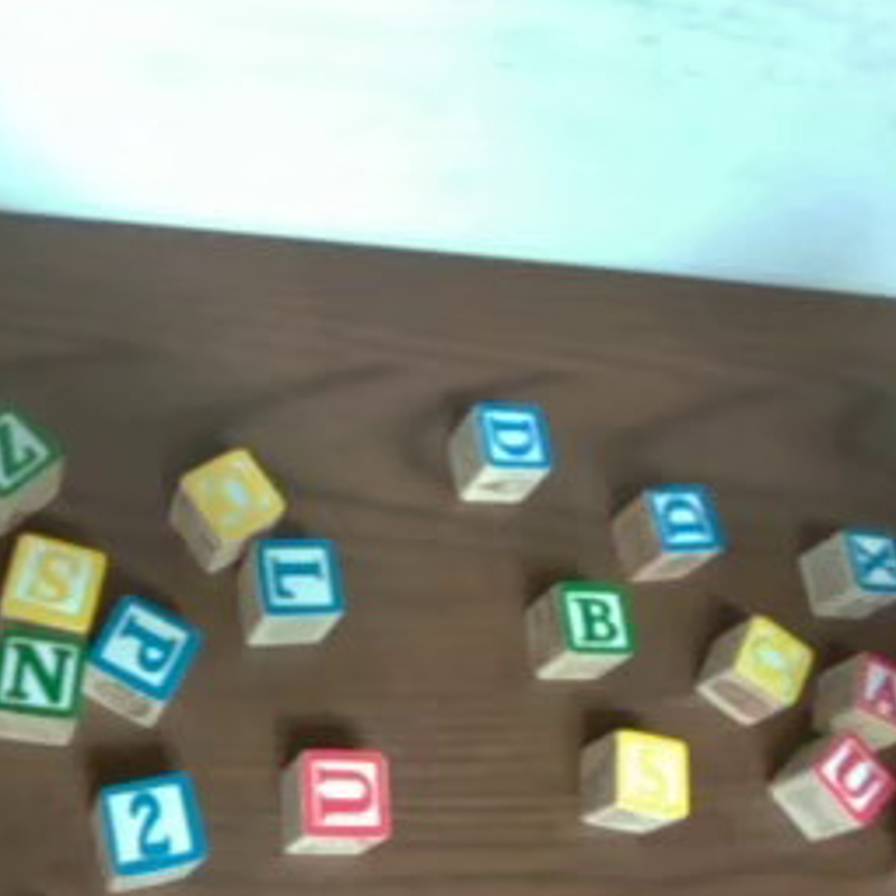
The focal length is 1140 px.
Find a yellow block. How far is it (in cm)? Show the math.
Location: (57, 572)
Edges: (9, 575), (101, 598)
Apparent span = sqrt((101 - 9)^2 + (598 - 575)^2) = 95 px
Actual span: about 3.1 cm
Depth = focal length * actual span / apparent span = 1140 * 3.1 / 95 = 37.2 cm
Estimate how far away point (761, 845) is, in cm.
46.5
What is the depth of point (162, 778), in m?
0.370
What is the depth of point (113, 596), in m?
0.422
